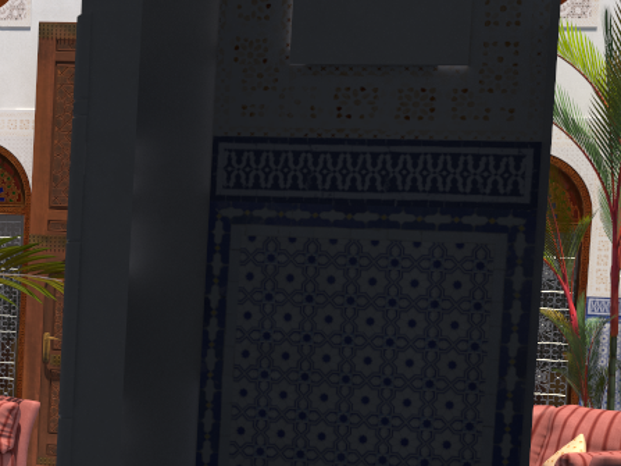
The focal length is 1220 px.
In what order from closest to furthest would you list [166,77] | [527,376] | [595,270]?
[527,376], [166,77], [595,270]

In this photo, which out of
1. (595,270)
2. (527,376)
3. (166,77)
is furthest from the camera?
(595,270)

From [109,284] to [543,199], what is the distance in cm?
60

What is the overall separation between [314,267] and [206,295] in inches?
6.6

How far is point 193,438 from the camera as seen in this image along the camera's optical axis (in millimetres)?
1828

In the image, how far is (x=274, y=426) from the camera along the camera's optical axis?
181 centimetres

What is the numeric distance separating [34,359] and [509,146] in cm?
502

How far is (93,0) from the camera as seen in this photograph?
1.59 m

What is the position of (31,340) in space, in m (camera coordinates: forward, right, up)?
(6.46, -1.51, -0.57)

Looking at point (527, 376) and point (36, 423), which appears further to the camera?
point (36, 423)

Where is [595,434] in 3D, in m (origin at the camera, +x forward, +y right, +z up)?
(4.92, 1.12, -0.80)

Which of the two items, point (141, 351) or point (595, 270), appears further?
point (595, 270)

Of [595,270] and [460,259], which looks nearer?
[460,259]

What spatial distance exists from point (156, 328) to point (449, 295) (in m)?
0.44

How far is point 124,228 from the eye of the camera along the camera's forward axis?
5.13 feet

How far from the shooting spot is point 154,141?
6.15 ft

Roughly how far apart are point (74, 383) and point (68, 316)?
3.4 inches

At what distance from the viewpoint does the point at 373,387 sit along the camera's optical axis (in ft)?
5.90

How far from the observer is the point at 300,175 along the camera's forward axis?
1.84 metres

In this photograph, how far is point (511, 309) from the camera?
1.79 metres

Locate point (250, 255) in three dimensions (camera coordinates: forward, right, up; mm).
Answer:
(1833, -90, -34)

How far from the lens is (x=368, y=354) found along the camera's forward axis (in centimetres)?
180

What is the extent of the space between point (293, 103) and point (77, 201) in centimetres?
42
